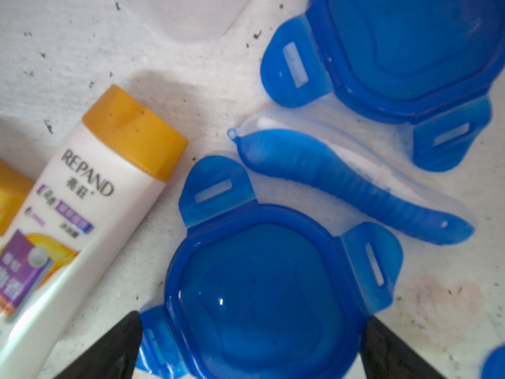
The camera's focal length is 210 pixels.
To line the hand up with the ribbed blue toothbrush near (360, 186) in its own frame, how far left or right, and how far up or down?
Right 1.9 in, up 2.0 in.
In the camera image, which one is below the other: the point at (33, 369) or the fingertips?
The point at (33, 369).
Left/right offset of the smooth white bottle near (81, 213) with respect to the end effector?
Left 2.4 in.
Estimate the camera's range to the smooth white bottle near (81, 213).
3.1 in.
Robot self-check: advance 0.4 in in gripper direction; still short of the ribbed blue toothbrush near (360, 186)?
Yes.
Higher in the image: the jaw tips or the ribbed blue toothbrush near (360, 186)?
The ribbed blue toothbrush near (360, 186).
